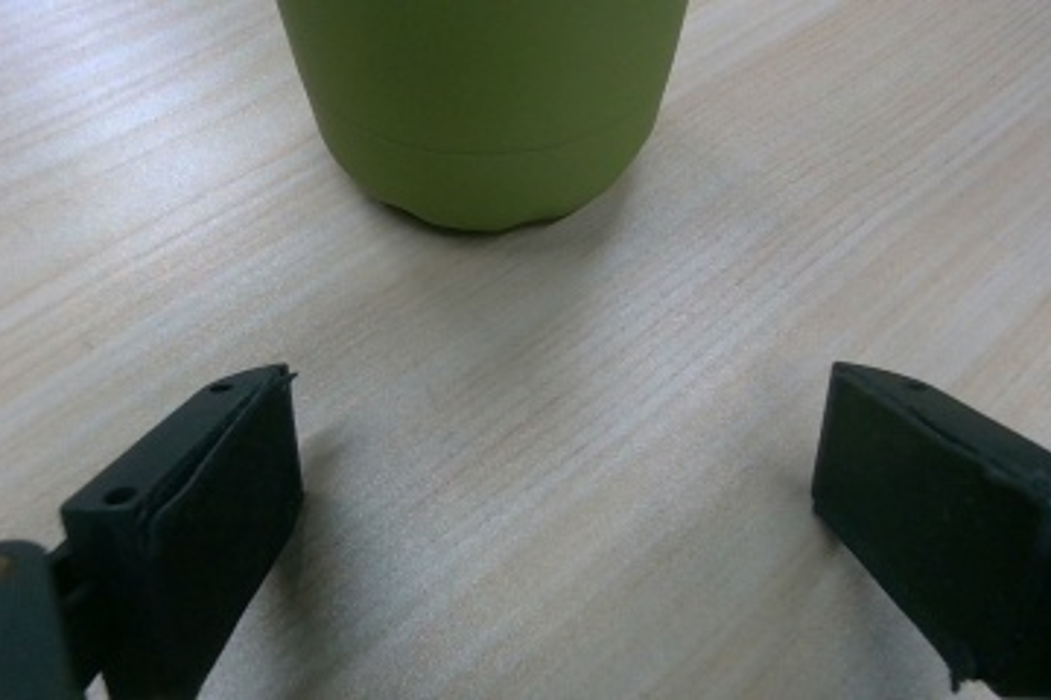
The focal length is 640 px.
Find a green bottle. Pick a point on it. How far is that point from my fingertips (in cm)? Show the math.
Where the fingertips would meet: pixel (562, 392), depth ≈ 11.4 cm
Green bottle: pixel (483, 97), depth ≈ 9.4 cm
Forward = object depth - fingertip depth = 9.4 - 11.4 = -2.0 cm
Right of the fingertips ≈ -1.3 cm
Down from the fingertips ≈ -4.5 cm
Straight-line distance = √(forward² + right² + down²) = √((-2.0)² + (-1.3)² + (-4.5)²) = 5.1 cm
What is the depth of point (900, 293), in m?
0.12
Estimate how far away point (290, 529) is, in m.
0.10
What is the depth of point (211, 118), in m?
0.14
